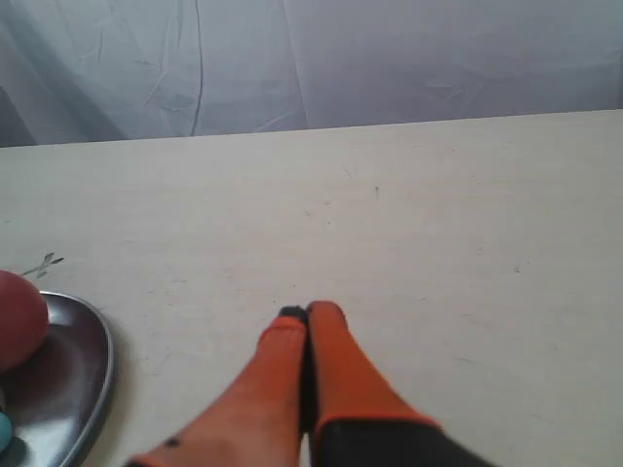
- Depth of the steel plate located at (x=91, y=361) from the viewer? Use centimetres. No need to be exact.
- 37cm
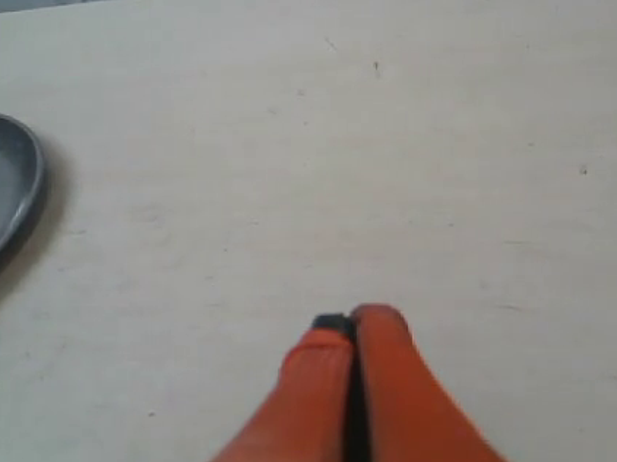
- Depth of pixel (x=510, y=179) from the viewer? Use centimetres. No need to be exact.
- 38cm
